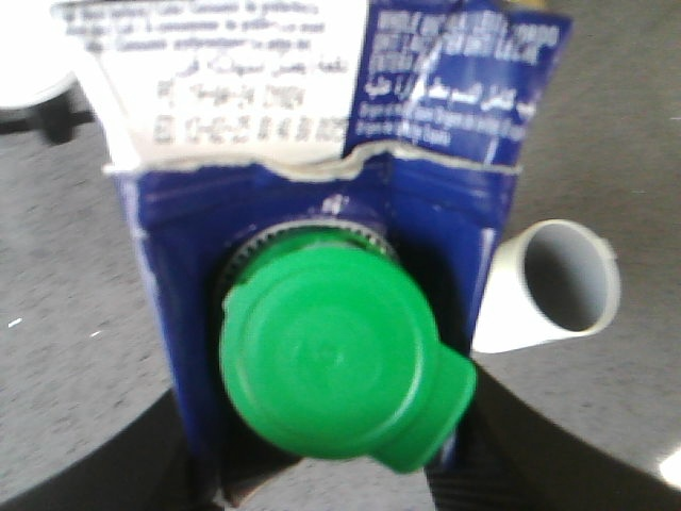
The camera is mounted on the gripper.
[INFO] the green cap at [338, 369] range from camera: 3 inches.
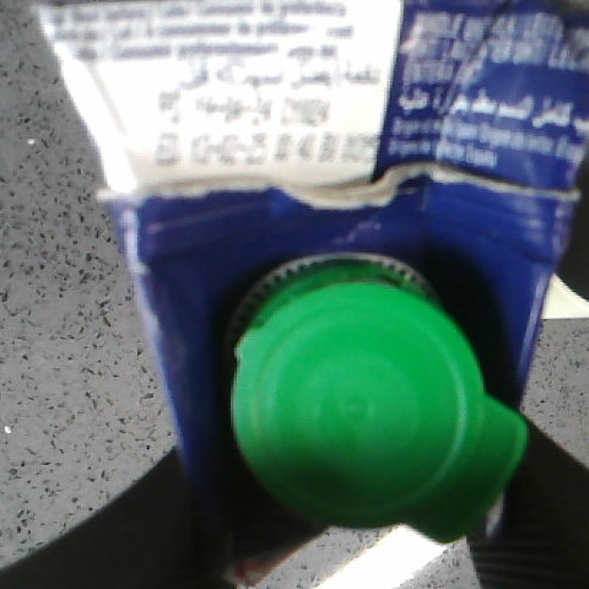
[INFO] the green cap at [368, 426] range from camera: 3 inches.
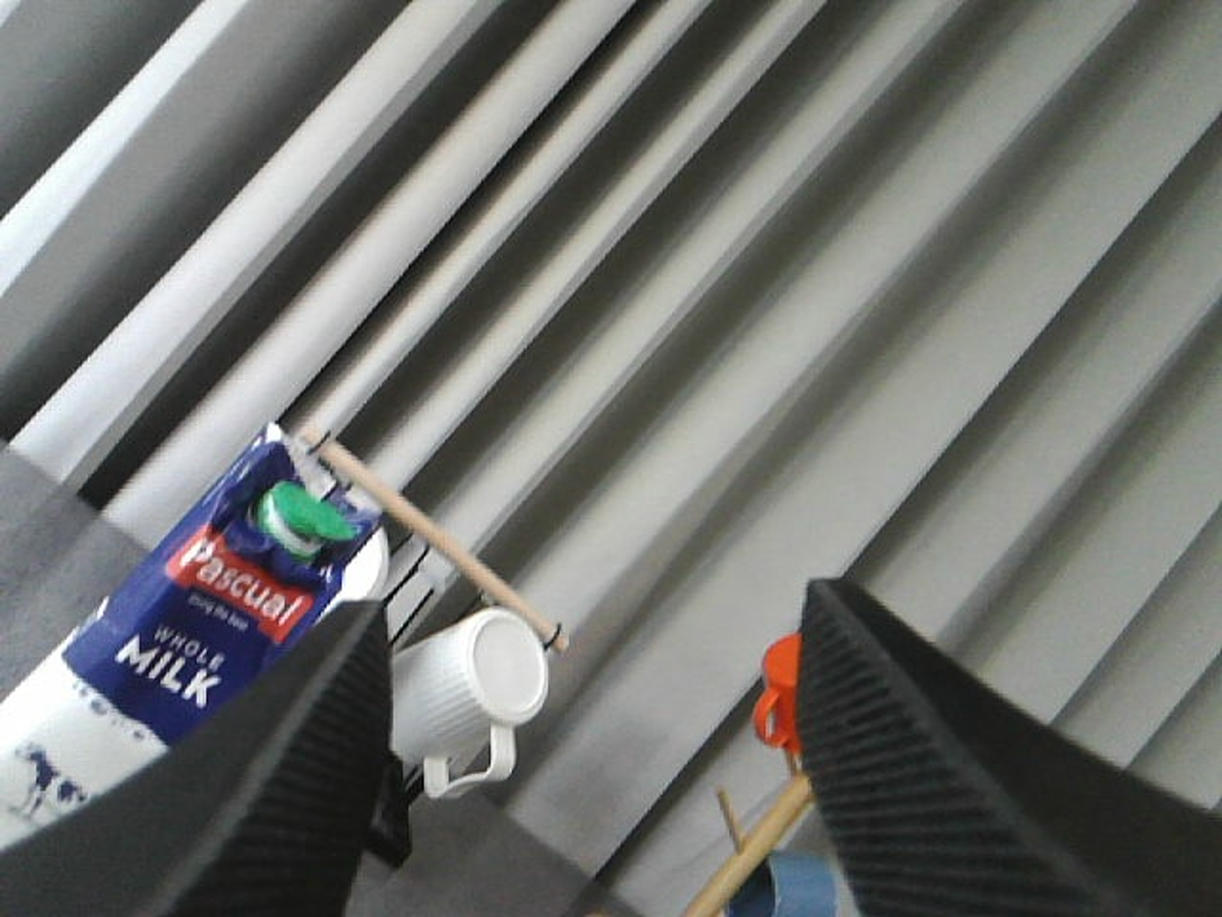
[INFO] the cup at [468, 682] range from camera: 23 inches.
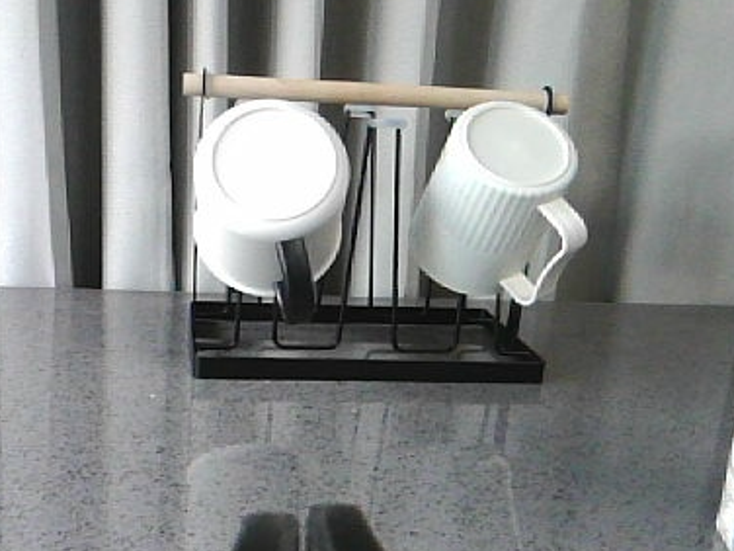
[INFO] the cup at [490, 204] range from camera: 22 inches.
